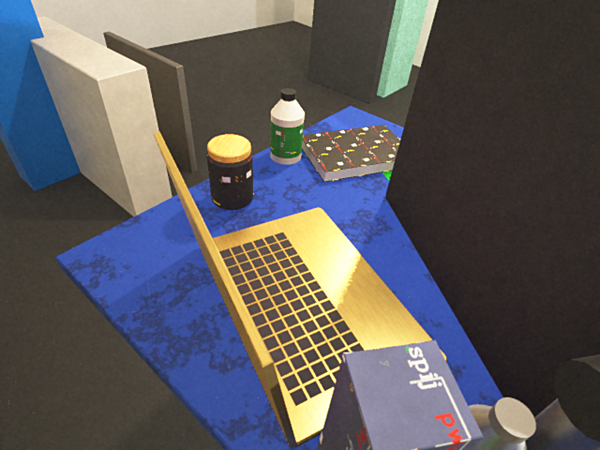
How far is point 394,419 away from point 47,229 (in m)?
1.778

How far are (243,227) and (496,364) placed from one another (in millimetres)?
424

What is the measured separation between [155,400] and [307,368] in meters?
0.862

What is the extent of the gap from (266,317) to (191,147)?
1538 mm

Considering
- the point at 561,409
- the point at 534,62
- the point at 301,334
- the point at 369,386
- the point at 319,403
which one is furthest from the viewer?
the point at 301,334

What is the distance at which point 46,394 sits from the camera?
111.9 centimetres

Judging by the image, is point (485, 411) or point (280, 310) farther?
point (280, 310)

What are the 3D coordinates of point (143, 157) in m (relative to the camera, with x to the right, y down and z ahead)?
(-0.632, -0.275, 1.549)

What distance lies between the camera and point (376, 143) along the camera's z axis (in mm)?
853

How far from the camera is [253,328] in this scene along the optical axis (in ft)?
0.899

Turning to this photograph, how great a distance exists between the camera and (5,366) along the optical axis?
1173 mm

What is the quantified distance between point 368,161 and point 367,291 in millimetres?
331

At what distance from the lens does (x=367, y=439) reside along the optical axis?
0.233 metres

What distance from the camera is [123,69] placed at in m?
1.339

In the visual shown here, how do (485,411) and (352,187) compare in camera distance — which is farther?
(352,187)

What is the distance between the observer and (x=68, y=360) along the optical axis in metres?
1.199

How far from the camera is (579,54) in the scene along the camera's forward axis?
13.05 inches

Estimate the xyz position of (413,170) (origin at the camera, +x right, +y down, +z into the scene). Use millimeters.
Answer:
(188, -90, 631)

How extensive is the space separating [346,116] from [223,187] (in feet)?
1.576

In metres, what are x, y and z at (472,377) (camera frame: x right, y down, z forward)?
(0.219, 0.193, 0.485)

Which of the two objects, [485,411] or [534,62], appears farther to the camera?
[534,62]

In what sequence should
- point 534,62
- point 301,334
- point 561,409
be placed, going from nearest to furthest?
point 561,409 < point 534,62 < point 301,334

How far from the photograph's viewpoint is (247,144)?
64.2 centimetres
